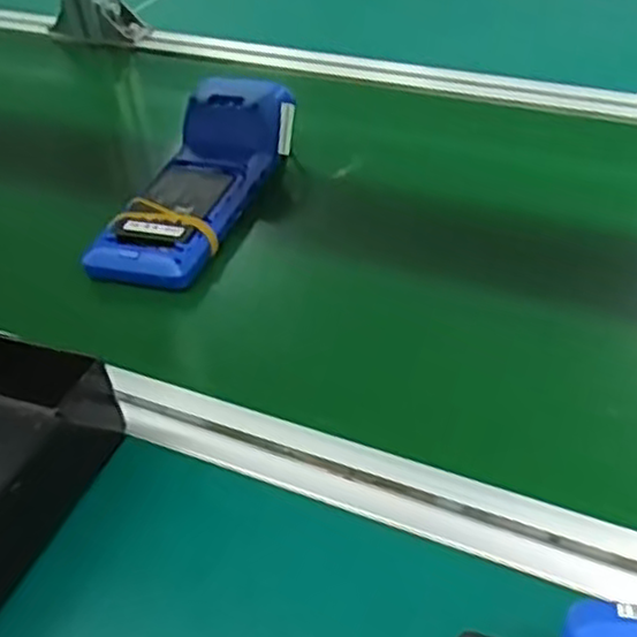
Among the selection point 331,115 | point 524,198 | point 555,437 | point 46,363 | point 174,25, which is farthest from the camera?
point 174,25

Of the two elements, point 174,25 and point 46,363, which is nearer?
point 46,363

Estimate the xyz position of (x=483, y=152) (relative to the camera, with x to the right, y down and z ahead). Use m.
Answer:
(0.151, -0.151, 0.741)

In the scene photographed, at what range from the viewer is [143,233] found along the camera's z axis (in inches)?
23.16

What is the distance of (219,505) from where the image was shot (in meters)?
0.407

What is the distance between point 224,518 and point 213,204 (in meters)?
0.271

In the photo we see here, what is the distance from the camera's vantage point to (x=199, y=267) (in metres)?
0.567

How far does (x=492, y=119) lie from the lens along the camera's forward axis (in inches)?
28.75

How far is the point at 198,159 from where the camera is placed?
652 mm

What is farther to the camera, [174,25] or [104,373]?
[174,25]

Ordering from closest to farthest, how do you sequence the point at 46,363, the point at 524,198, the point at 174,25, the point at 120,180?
the point at 46,363 < the point at 524,198 < the point at 174,25 < the point at 120,180

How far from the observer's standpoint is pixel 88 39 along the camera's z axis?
90.0 cm

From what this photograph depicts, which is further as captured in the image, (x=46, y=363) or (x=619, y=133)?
(x=619, y=133)

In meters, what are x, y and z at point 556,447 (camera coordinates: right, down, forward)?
(0.257, 0.139, 0.850)

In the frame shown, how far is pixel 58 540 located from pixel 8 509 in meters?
0.045

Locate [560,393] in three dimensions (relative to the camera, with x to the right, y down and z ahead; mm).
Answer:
(255, 79, 836)

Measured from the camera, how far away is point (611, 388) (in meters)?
0.831

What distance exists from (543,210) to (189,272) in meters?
0.382

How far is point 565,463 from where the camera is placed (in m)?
0.850

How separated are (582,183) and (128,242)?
436 mm

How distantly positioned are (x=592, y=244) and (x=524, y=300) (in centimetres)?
8.6

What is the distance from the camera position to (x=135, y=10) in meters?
0.921

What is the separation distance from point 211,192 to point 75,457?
26.7 centimetres
